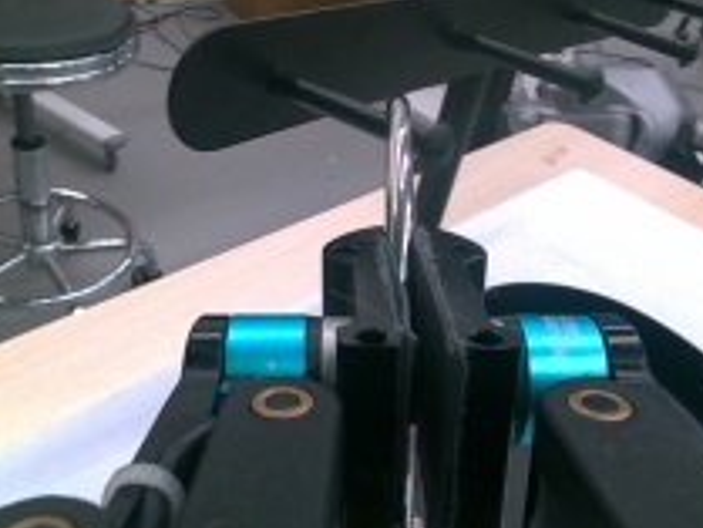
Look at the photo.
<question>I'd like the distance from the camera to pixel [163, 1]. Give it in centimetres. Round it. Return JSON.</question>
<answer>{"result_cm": 253}</answer>
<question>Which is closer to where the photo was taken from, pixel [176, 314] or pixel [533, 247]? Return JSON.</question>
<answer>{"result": "pixel [176, 314]"}</answer>
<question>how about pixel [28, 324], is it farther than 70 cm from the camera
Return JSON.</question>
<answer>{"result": true}</answer>
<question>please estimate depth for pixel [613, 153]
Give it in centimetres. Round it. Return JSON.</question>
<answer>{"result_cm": 65}</answer>
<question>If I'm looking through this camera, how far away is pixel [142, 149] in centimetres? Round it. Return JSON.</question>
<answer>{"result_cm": 174}</answer>
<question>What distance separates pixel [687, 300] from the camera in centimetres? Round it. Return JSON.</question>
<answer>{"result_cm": 45}</answer>
